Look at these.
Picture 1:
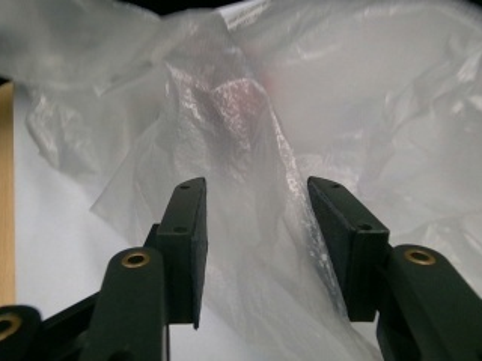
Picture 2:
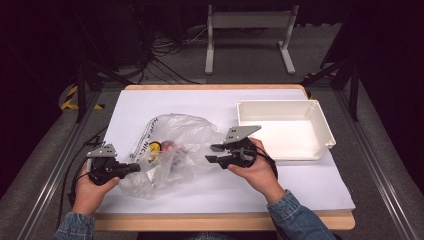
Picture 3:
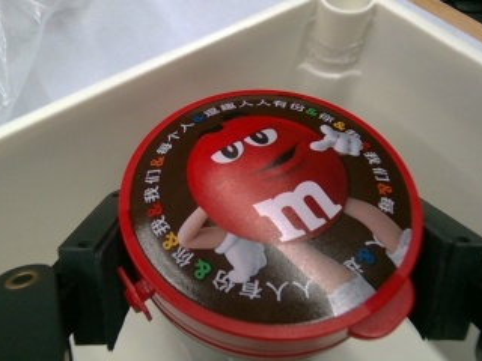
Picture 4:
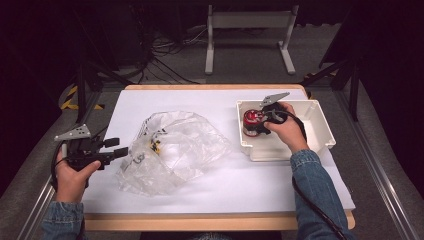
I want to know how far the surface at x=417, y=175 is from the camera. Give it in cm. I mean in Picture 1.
Around 24.9 centimetres

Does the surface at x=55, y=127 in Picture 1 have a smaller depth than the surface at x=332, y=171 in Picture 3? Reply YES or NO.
NO

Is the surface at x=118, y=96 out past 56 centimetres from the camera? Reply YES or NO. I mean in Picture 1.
NO

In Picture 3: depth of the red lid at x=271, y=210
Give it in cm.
Around 6.2 centimetres

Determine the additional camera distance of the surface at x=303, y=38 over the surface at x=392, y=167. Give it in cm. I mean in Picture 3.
Around 4.4 centimetres

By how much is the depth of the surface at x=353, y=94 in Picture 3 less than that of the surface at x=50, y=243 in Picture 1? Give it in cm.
9.5 centimetres

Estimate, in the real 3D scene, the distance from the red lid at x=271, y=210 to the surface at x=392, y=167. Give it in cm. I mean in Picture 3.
Around 3.1 centimetres

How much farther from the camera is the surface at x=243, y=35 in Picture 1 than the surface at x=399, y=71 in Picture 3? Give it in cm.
22.5 centimetres

